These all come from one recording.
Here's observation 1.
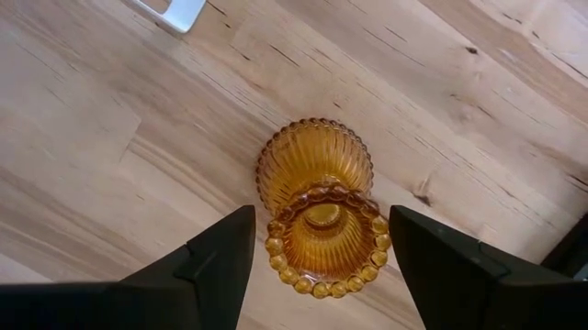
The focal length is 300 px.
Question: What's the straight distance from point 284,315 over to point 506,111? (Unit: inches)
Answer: 7.5 inches

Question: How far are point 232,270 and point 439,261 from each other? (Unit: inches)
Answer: 2.1 inches

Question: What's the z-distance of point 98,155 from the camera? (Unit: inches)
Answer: 7.0 inches

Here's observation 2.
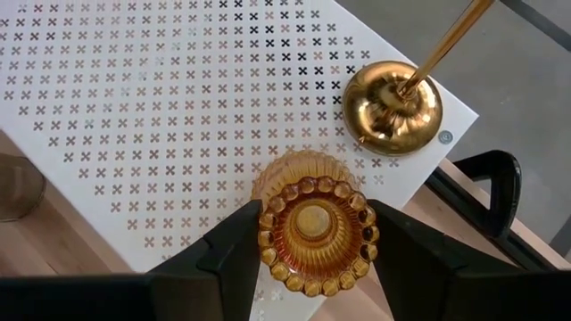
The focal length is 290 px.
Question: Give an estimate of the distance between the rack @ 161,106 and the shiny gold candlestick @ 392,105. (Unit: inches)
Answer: 6.0 inches

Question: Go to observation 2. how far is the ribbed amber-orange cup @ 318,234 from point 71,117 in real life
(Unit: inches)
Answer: 7.7 inches

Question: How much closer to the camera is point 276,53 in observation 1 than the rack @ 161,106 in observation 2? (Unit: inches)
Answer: 1.2 inches

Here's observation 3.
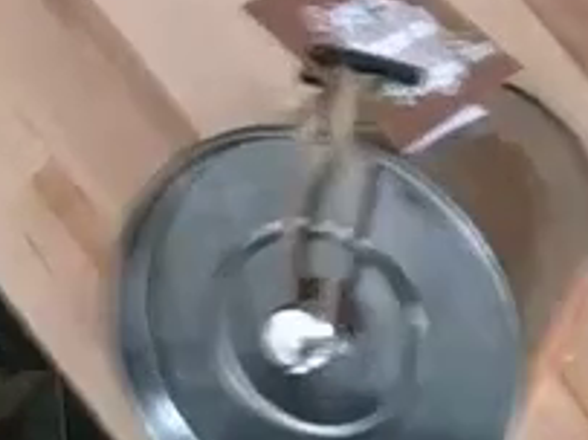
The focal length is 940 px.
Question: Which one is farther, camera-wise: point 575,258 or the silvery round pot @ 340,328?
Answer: point 575,258

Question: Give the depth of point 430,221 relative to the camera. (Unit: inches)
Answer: 5.8 inches

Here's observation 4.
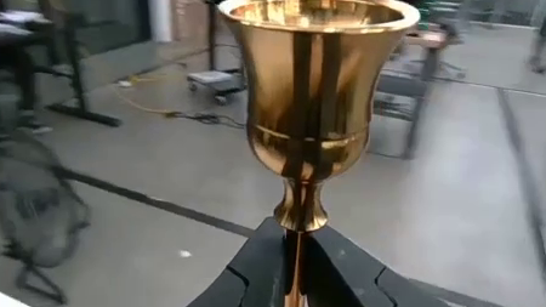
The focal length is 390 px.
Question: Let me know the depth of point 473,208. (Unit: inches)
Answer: 90.5 inches

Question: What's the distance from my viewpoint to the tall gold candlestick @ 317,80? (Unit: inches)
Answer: 2.8 inches

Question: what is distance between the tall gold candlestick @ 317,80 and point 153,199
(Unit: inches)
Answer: 88.0 inches

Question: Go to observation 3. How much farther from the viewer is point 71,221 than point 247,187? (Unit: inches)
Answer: 5.2 inches

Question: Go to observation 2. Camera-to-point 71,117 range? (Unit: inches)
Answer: 7.7 inches

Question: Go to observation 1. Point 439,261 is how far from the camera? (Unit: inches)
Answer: 3.0 inches

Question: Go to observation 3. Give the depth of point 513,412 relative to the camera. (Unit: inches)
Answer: 5.8 inches

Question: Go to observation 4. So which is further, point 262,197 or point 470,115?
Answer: point 470,115

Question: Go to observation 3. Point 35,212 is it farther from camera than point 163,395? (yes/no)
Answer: yes

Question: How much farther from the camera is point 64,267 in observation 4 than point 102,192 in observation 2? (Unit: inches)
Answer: 58.8 inches

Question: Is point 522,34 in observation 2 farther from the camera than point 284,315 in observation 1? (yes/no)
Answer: yes

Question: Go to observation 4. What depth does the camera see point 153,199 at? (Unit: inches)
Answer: 86.0 inches

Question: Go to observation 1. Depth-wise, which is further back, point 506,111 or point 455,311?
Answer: point 506,111

